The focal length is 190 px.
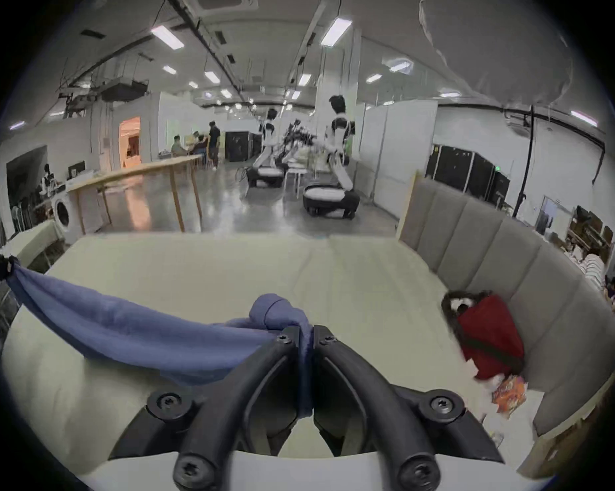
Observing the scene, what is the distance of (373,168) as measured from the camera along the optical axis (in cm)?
295.0

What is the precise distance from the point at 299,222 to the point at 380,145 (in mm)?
1956

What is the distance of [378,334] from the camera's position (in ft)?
1.360

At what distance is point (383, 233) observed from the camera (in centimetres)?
210.0

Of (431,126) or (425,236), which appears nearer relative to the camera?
(425,236)

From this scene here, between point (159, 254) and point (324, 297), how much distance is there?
665 mm

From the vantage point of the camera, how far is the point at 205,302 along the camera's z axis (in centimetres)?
45.3

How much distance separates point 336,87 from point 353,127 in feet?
12.462

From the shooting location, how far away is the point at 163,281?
0.487 m

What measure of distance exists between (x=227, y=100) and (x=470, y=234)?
25.583ft

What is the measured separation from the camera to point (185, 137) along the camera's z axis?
4.944 meters

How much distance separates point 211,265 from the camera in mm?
599

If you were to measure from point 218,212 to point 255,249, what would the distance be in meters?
1.883

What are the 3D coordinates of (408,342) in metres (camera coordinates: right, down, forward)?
(0.255, 0.245, 0.391)

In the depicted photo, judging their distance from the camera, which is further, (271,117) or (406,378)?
(271,117)

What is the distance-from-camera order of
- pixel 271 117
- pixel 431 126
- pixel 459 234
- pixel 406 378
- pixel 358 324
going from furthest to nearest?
pixel 271 117 > pixel 431 126 > pixel 459 234 > pixel 358 324 > pixel 406 378

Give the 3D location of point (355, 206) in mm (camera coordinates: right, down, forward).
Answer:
(599, -488, 2263)

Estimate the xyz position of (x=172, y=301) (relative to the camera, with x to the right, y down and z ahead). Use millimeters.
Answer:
(-381, 155, 429)

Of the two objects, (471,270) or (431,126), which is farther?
(431,126)

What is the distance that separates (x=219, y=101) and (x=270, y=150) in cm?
467.0

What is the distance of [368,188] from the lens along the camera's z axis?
3125 mm

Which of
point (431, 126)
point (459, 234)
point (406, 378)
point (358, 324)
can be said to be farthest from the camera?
point (431, 126)

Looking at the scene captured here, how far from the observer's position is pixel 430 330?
0.419 meters
